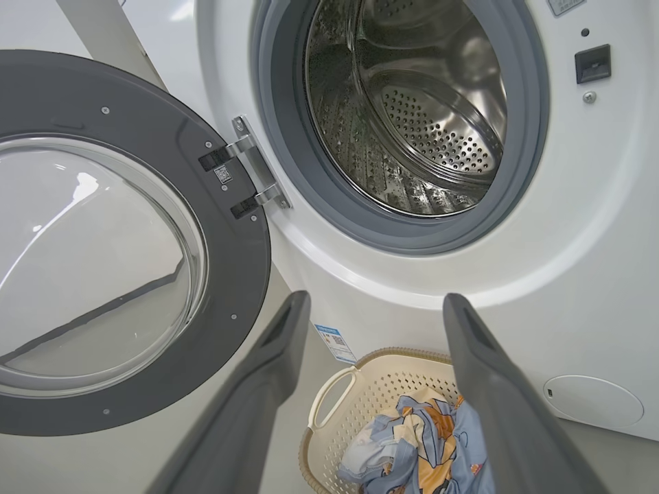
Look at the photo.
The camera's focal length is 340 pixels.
Between pixel (579, 54) and pixel (647, 377), the one that comes first in depth is pixel (579, 54).
The camera depth at pixel (612, 91) is 0.205 m.
In camera coordinates, pixel (354, 191) has a depth of 0.493 m.
The photo places pixel (36, 119) at a depth of 0.362 m.
